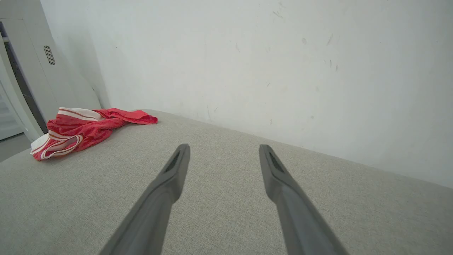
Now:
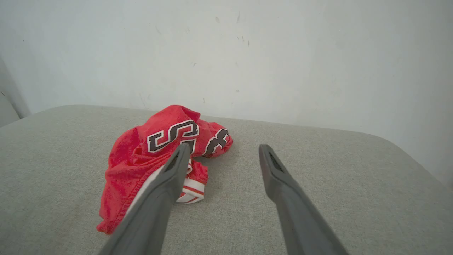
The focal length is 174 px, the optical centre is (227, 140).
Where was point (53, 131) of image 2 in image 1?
[135, 139]
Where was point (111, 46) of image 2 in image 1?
[190, 60]
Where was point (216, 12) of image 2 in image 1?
[304, 33]
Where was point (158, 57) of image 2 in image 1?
[232, 75]
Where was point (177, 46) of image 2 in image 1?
[254, 65]
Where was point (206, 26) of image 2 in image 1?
[289, 47]
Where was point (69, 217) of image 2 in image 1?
hidden
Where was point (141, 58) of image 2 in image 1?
[216, 73]
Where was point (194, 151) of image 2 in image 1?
hidden
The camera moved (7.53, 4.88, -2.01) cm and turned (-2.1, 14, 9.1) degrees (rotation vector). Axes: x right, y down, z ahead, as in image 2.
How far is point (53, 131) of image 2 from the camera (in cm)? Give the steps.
In image 1: (135, 139)
Lens distortion: too large to triangulate
Depth by eye ≈ 39.1 cm
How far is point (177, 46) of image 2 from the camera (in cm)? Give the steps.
In image 1: (254, 65)
Lens distortion: small
With the camera's turn undone = (254, 65) rotated by (2.1, -14, -9.1) degrees = (199, 57)
Parallax in x = 199 - 177 = 22 px
Pixels from centre = 199 - 227 = -28 px
Depth = (focal length × move right - pixels from centre × move ahead) / parallax = (174 × 7.53 - (-28) × (-2.01)) / 22 = (1310.22 - 56.28) / 22 = 1253.94 / 22 = 57.0 cm
